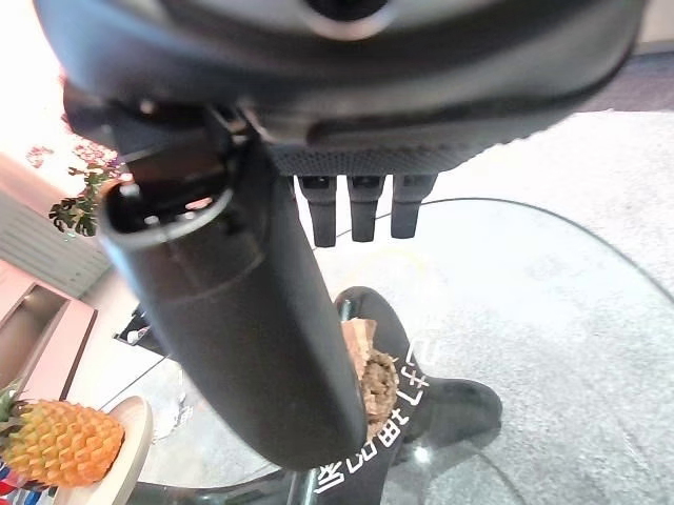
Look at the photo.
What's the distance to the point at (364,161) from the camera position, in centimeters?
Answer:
Approx. 7.4 cm.
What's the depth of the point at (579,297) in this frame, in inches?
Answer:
Approx. 20.9 in.
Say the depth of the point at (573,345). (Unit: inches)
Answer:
Approx. 19.3 in.
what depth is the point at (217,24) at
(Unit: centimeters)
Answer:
Approx. 4.1 cm.
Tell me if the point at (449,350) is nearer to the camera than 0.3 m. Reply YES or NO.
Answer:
NO.
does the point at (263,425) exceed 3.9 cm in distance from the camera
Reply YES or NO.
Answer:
YES.
